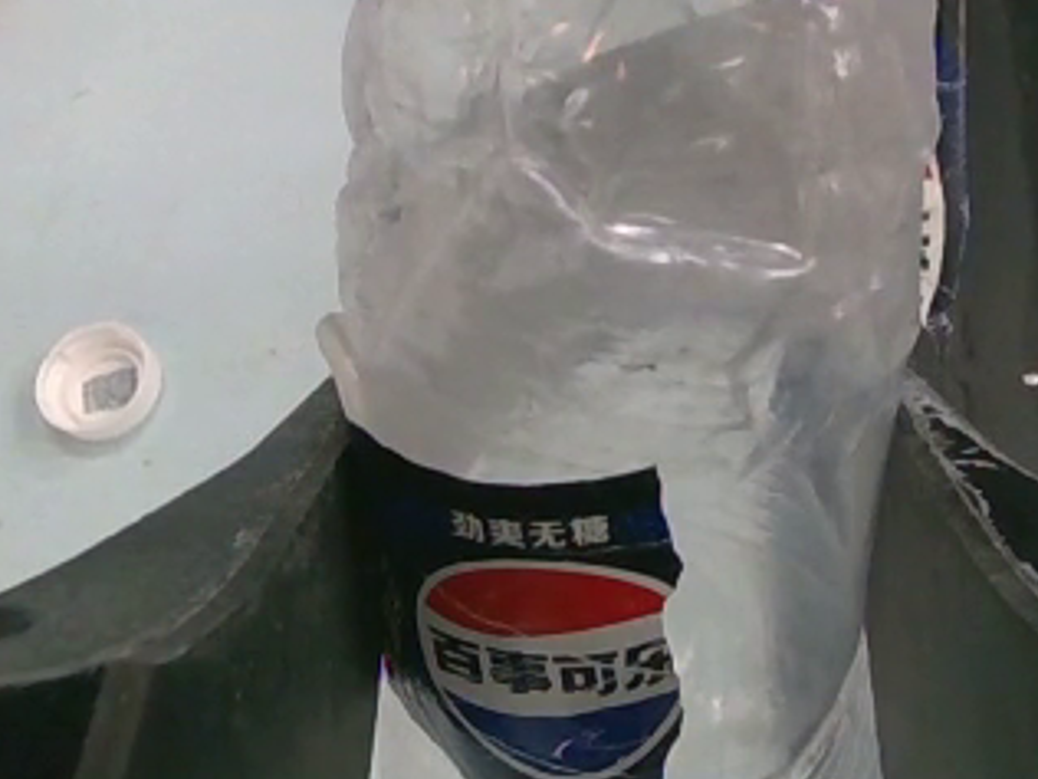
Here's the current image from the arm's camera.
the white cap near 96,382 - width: 0.034 m
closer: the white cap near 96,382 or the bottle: the bottle
